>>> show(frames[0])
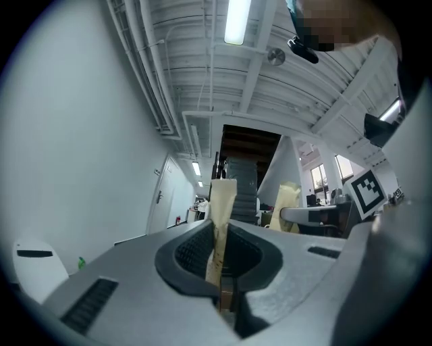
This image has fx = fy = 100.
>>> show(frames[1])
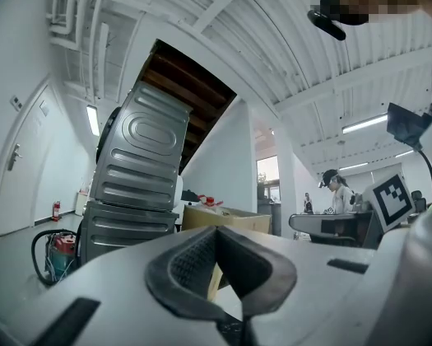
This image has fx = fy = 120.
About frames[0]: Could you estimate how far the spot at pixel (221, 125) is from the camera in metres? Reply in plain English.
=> Roughly 1.80 m from the viewpoint.
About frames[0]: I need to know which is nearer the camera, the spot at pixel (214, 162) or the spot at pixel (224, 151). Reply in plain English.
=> the spot at pixel (224, 151)
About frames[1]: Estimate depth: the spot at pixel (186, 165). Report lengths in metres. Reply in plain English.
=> I'd estimate 2.30 m.
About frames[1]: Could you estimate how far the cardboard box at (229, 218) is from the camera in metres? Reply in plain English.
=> It's roughly 0.71 m from the lens.
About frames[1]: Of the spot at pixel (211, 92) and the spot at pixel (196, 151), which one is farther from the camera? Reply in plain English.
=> The spot at pixel (196, 151) is deeper.
